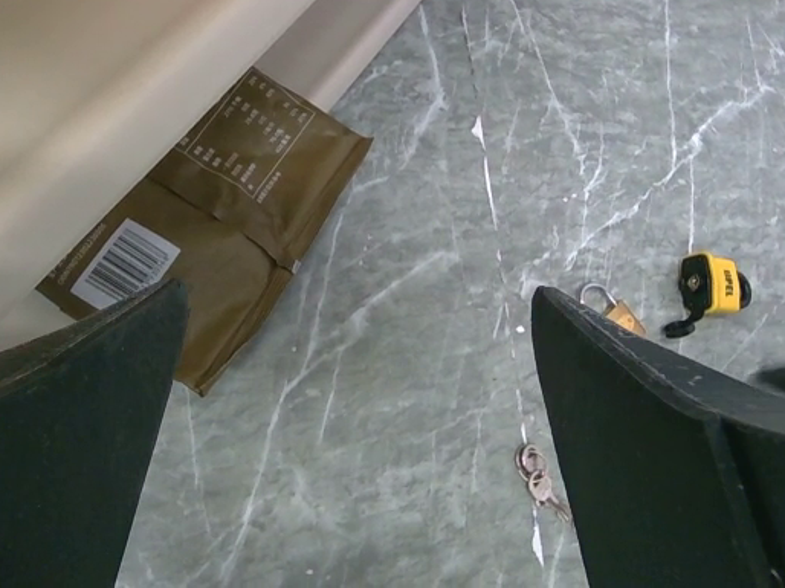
How far forward along the gripper's pointing direction does the brown packet located at (235,245) sit relative to the gripper's fingertips? (Unit: cm) -> 12.6 centimeters
how much do we shift the wrist sideways to center the fingers on the brown packet located at (235,245)
(Unit: cm) -> 7.9 centimeters left
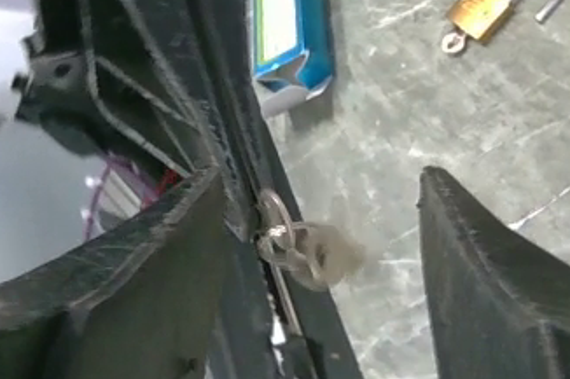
How far forward along the gripper's pointing direction does the brass padlock located at (479,13) sit relative to the gripper's fingertips? (Unit: cm) -> 24.9 centimeters
how much do we shift the wrist sideways to center the fingers on the brass padlock located at (479,13)
(Unit: cm) -> 9.0 centimeters right
